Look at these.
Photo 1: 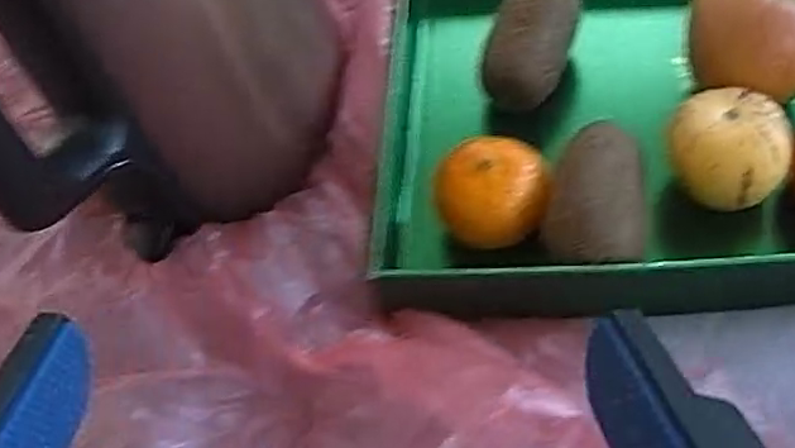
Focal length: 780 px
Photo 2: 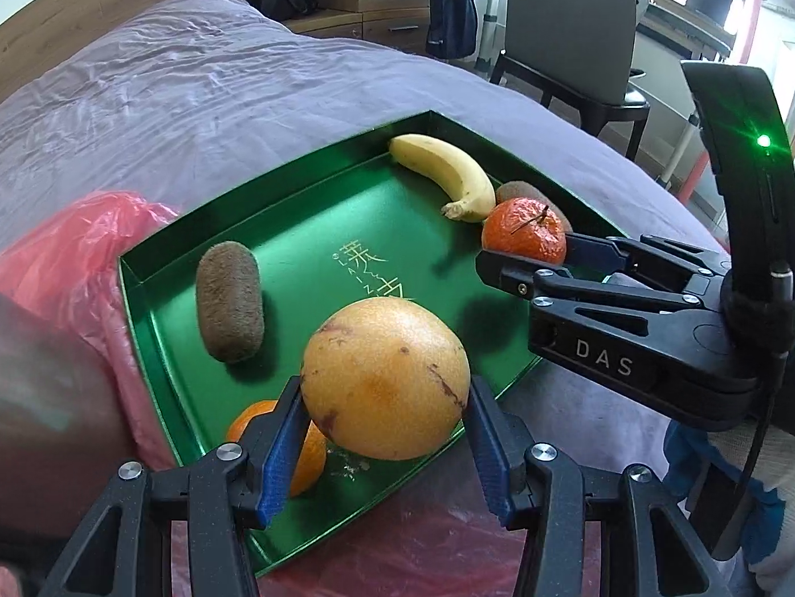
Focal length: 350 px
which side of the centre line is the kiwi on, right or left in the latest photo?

Left

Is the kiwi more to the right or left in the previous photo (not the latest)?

Right

